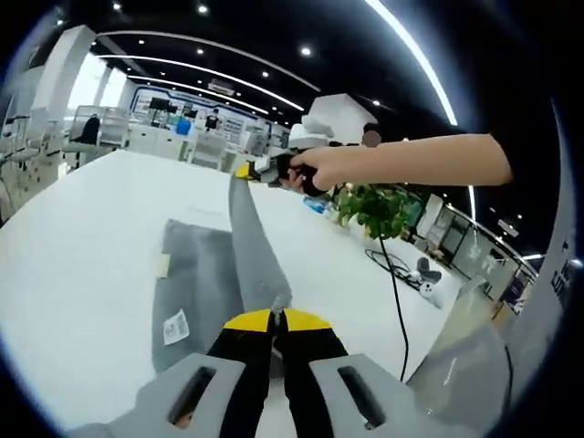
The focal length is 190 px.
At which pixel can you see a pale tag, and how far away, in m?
[162,265], 0.262 m

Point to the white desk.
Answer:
[73,246]

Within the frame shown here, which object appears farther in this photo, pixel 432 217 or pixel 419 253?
pixel 432 217

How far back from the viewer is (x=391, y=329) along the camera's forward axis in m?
0.327

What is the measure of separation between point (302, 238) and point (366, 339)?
0.386 metres

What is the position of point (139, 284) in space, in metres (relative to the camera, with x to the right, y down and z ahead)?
(-0.203, 0.088, 0.204)

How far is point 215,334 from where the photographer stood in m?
0.198

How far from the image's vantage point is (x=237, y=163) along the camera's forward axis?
268.5 centimetres

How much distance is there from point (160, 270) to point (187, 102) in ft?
20.849

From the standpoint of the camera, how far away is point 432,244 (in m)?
4.457

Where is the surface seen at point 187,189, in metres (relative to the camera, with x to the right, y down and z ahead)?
(-0.338, -0.112, 0.609)

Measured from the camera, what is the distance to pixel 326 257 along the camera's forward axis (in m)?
0.553

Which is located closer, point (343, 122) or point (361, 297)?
point (361, 297)

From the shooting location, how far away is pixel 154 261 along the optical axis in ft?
0.851

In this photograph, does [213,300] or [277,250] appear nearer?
[213,300]

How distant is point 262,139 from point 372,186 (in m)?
3.143

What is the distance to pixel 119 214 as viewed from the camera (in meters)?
0.307

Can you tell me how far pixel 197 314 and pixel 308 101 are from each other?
5.243 m

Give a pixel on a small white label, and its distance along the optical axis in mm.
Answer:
(175, 327), 179 mm

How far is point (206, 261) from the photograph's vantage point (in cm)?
32.2
